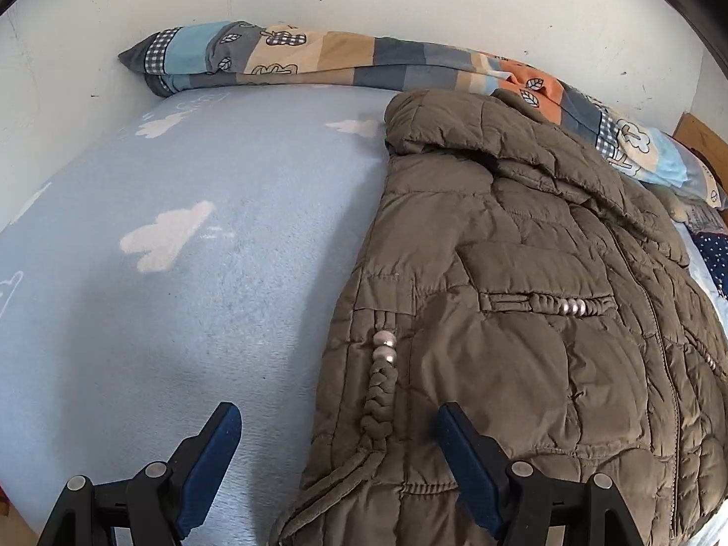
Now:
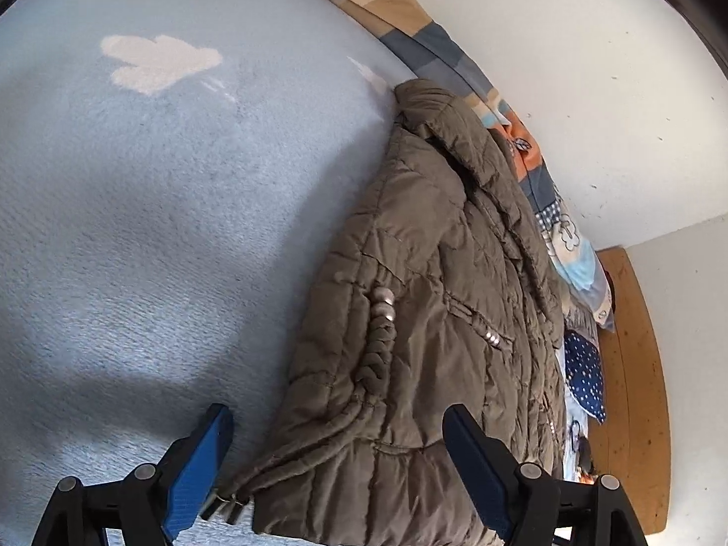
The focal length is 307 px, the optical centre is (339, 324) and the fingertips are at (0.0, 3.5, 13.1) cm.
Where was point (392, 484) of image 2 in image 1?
[420, 527]
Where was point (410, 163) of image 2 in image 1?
[400, 189]
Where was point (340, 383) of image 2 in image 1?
[339, 438]
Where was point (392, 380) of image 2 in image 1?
[409, 417]
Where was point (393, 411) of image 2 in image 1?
[412, 449]
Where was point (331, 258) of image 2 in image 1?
[328, 328]
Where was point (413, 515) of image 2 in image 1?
out of view
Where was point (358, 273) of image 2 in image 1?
[351, 330]
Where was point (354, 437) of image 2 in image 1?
[362, 484]
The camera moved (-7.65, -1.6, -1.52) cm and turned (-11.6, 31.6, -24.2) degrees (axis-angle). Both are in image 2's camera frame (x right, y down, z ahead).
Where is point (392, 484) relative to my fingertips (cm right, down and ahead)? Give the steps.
Match in image 1: (420, 527)
Lens distortion: large, but it has little effect on this depth
With the camera's turn undone = (420, 527) rotated by (11.6, -31.6, 24.2) degrees = (174, 438)
Disparity in x = 174 - 392 = -218 px
Pixels from centre = 174 - 339 = -165 px
Depth = (focal length * move right - pixels from centre * move ahead) / disparity = (307 * (-7.65) - (-165) * (-1.52)) / (-218) = (-2348.55 - 250.8) / (-218) = -2599.35 / (-218) = 11.9 cm
Right of the camera ~ 2.3 cm
Down from the camera ~ 6.9 cm
From the fingertips = (right, down, depth) - fingertips = (2.3, 6.9, 11.9) - (0.0, 3.5, 13.1) = (2.3, 3.4, -1.2) cm
Between the fingers? no
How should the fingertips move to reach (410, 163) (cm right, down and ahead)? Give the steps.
Match in image 1: (400, 189)
Lens distortion: large, but it has little effect on this depth
With the camera's turn undone = (400, 189) rotated by (11.6, -31.6, 24.2) degrees = (299, 114)
Disparity in x = 299 - 410 = -111 px
Pixels from centre = 299 - 339 = -40 px
Depth = (focal length * move right - pixels from centre * move ahead) / disparity = (307 * (-7.65) - (-40) * (-1.52)) / (-111) = (-2348.55 - 60.8) / (-111) = -2409.35 / (-111) = 21.7 cm
Right of the camera ~ 5.6 cm
Down from the camera ~ -12.9 cm
From the fingertips = (right, down, depth) - fingertips = (5.6, -12.9, 21.7) - (0.0, 3.5, 13.1) = (5.6, -16.4, 8.6) cm
Between the fingers? no
